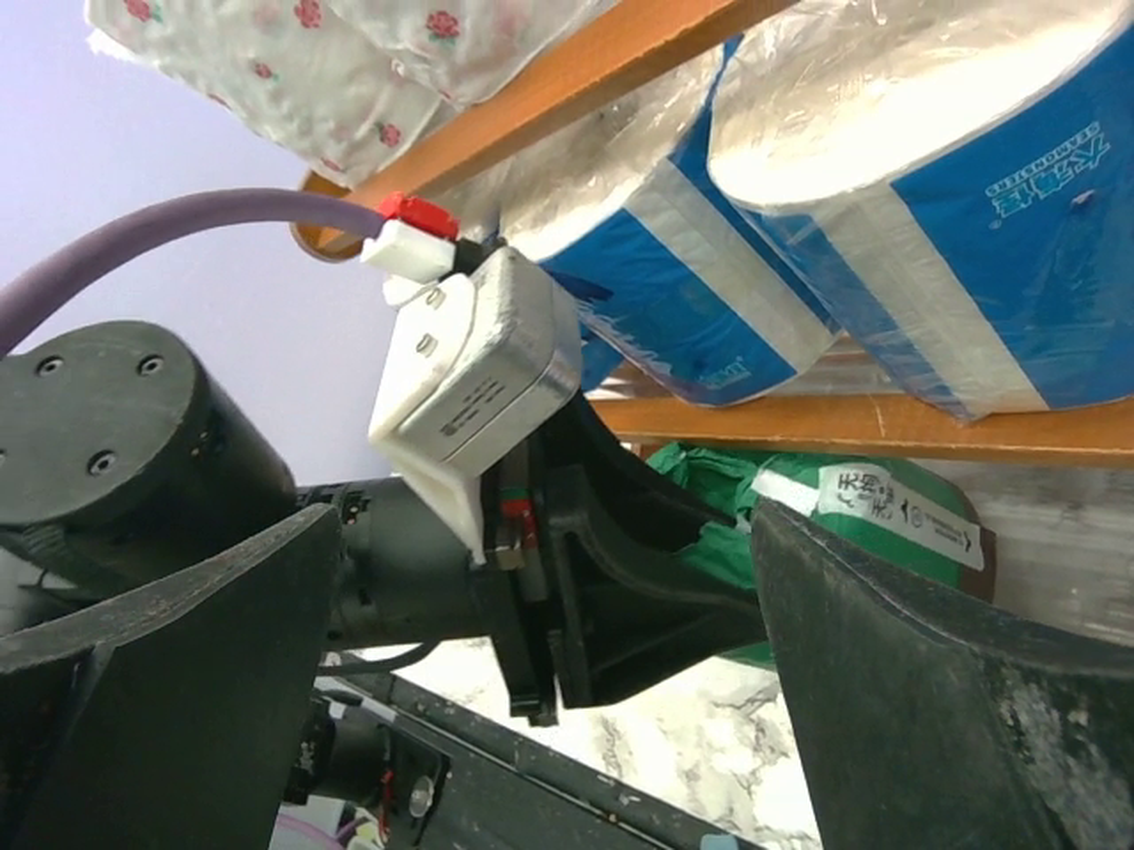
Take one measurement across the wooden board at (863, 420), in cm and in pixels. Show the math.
Actual size ≈ 1.9 cm
Edges: (863, 453), (864, 396)
Apparent size = √((864 − 863)² + (453 − 396)²) = 57 px
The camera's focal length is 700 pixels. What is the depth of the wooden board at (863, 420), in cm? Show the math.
Depth = focal length × actual size ÷ apparent size = 700 × 1.9 ÷ 57 = 23.3 cm
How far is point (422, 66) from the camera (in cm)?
21.5
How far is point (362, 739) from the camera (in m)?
0.595
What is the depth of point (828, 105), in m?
0.149
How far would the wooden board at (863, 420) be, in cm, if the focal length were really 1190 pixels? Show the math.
Depth = focal length × actual size ÷ apparent size = 1190 × 1.9 ÷ 57 = 39.7 cm
